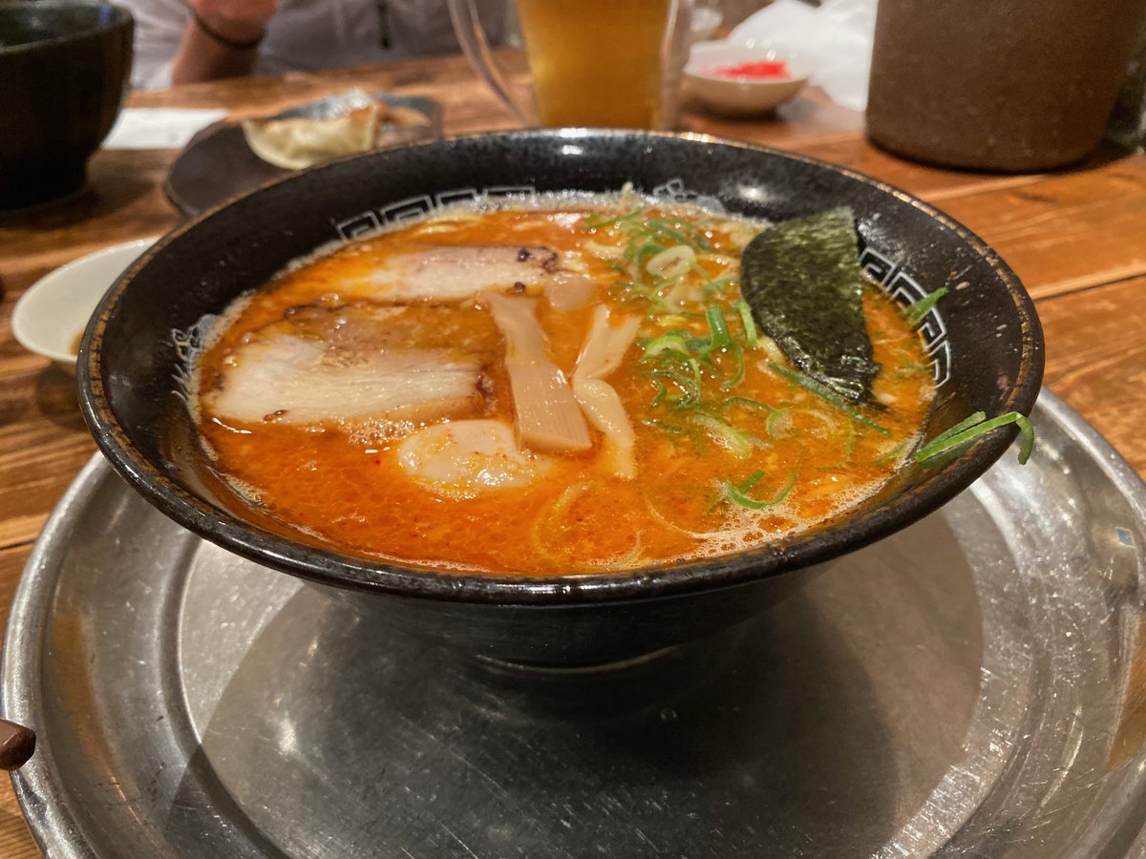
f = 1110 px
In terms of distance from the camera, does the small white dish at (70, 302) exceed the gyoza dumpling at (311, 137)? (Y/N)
N.

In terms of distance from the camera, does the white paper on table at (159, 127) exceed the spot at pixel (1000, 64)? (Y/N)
Y.

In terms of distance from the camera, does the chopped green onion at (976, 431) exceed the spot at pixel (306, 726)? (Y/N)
N.

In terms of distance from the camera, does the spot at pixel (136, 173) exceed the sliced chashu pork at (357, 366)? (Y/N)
Y.

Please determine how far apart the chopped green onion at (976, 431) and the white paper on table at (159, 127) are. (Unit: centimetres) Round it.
About 46 centimetres apart.

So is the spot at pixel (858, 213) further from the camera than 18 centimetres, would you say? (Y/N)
Y.

